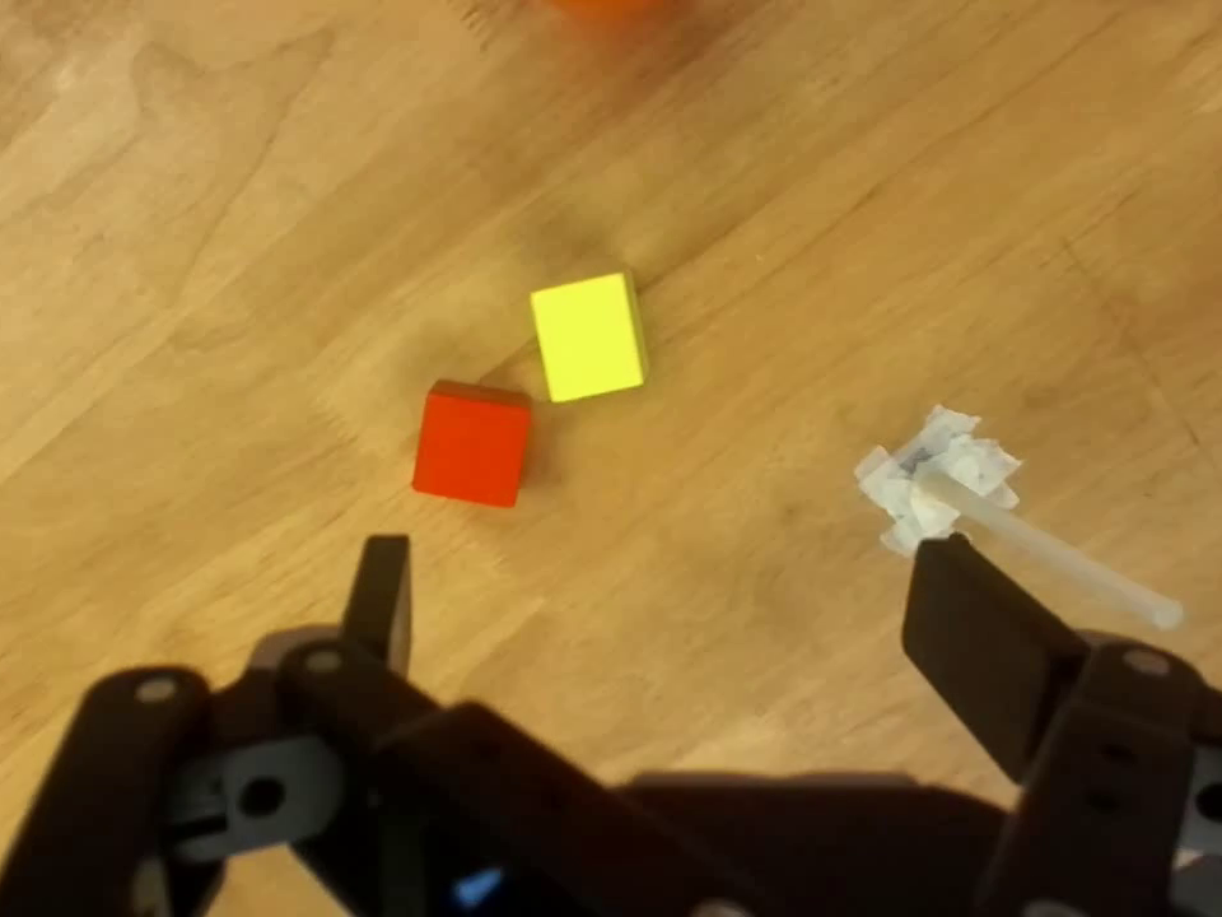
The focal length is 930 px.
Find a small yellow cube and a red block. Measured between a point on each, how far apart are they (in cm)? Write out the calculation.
Small yellow cube: at (589, 335), depth ≈ 28.0 cm
Red block: at (476, 418), depth ≈ 28.6 cm
Offset across the image ≈ 4.2 cm
Depth offset = 28.6 − 28.0 = 0.6 cm
Distance = √(offset across the image² + depth offset²) = √(4.2² + 0.6²) = 4.2 cm
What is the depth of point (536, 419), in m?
0.315
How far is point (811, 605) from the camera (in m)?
0.325
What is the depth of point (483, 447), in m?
0.288
